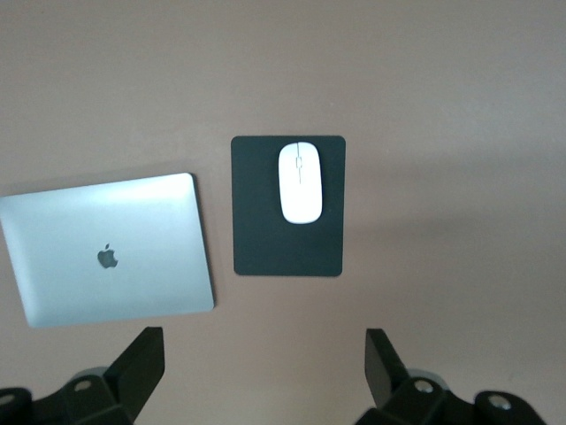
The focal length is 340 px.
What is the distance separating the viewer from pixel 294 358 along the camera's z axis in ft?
1.784

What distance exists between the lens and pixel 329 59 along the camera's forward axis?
47.3cm

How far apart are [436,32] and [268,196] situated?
322 mm

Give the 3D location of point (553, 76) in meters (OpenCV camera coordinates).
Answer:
(0.367, -0.192, 0.468)

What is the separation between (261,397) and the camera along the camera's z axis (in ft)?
1.824

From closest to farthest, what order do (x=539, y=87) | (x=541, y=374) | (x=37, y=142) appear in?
(x=539, y=87) → (x=37, y=142) → (x=541, y=374)

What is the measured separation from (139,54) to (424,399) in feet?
1.749

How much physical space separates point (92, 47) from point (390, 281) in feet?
1.801

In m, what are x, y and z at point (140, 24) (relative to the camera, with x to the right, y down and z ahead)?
(-0.203, -0.267, 0.473)

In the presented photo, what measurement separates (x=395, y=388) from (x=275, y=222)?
0.405 meters

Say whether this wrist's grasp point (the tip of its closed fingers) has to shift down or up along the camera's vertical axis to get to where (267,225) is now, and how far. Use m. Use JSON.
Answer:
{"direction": "up", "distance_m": 0.049}

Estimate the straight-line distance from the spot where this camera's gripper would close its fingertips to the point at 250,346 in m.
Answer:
0.407

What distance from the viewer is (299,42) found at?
471 millimetres

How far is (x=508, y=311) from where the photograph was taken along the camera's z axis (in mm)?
521

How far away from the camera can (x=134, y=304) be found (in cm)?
53.1

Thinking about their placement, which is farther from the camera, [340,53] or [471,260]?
[471,260]

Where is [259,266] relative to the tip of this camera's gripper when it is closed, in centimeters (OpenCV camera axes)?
(-3.0, 1.5, 35.8)

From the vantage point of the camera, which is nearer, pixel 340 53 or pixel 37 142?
pixel 340 53

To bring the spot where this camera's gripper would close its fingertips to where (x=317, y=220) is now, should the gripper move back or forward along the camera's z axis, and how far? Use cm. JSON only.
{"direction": "forward", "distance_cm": 34.4}

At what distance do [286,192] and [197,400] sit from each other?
1.233 feet

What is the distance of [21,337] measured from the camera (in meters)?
0.552

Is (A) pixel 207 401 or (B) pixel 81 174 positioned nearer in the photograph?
(B) pixel 81 174

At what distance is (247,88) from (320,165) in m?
0.150

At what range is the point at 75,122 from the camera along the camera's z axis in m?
0.496

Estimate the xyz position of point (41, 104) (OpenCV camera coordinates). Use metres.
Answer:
(-0.356, -0.163, 0.494)

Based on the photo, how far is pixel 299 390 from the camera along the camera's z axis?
0.552 m

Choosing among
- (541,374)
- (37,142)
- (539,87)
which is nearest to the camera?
(539,87)
